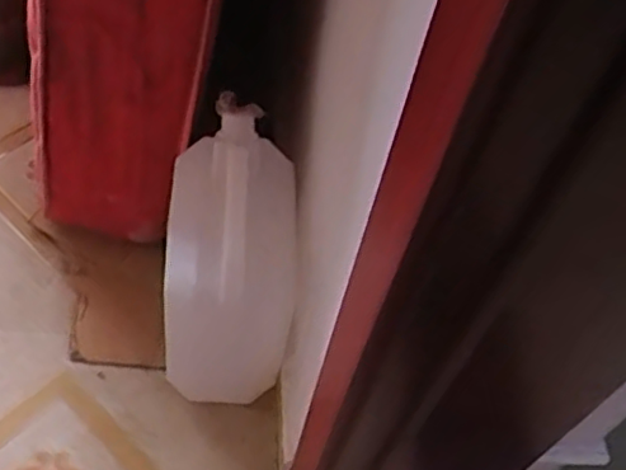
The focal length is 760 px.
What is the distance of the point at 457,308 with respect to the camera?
2.021ft

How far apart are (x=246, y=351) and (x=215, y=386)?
0.075 meters

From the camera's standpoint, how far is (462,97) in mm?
705

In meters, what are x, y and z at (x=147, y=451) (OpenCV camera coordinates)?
(-0.221, 0.290, 1.003)

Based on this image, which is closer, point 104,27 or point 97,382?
point 104,27

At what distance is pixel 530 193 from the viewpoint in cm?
47.4

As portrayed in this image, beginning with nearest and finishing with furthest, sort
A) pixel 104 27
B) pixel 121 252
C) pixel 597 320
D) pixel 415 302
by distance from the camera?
1. pixel 597 320
2. pixel 415 302
3. pixel 104 27
4. pixel 121 252

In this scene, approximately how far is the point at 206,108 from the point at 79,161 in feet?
0.653

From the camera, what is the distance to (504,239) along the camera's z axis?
0.525m

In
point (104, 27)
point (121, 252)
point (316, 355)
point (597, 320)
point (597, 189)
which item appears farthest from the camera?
point (121, 252)

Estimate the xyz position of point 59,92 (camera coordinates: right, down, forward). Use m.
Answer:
(-0.307, -0.173, 0.898)

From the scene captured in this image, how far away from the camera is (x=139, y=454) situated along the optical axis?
3.280 feet

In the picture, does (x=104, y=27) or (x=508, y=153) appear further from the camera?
(x=104, y=27)

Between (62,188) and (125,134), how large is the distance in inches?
6.50

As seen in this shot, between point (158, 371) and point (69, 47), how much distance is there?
46.8 centimetres

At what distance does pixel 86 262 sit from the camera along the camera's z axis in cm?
115.1

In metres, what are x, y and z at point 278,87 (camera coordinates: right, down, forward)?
(-0.051, -0.221, 1.131)

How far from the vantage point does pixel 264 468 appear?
1.005 m

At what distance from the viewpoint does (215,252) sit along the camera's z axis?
0.938 m

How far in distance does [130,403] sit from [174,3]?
1.801 ft

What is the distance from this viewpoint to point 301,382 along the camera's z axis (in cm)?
98.6

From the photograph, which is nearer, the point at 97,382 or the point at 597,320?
the point at 597,320

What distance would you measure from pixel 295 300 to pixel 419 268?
0.355m
